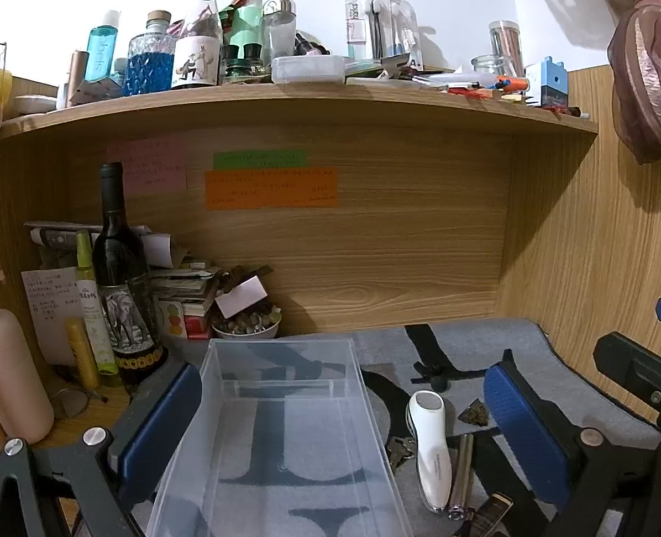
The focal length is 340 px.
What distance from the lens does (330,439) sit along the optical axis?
32.1 centimetres

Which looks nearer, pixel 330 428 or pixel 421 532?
pixel 421 532

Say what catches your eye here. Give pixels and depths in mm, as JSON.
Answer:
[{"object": "grey mat", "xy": [519, 352], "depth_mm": 457}, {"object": "dark phone", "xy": [487, 524], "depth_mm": 195}, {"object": "bin", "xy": [282, 457], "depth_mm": 293}, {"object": "metal tube", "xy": [462, 476], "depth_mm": 251}]

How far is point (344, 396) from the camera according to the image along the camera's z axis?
387 millimetres

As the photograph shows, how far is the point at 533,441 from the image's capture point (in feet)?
0.23

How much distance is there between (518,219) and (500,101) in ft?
0.95

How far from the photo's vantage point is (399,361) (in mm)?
461

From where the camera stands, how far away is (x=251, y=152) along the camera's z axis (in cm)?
48.5

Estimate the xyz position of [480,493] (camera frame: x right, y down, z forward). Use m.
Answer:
(0.134, 0.206, 0.237)

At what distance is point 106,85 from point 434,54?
1.664ft

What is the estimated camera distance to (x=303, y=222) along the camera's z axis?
0.53 metres

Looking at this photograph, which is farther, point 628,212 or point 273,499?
point 628,212

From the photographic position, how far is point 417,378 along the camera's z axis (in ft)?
1.38

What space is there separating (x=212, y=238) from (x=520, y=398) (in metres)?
0.51

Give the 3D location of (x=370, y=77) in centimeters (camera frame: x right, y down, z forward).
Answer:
(3.9, -19.4, 30.3)

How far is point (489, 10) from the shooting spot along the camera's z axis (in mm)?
461

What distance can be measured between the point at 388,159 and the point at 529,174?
0.24 m

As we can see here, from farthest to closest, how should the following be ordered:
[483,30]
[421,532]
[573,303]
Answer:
1. [483,30]
2. [573,303]
3. [421,532]
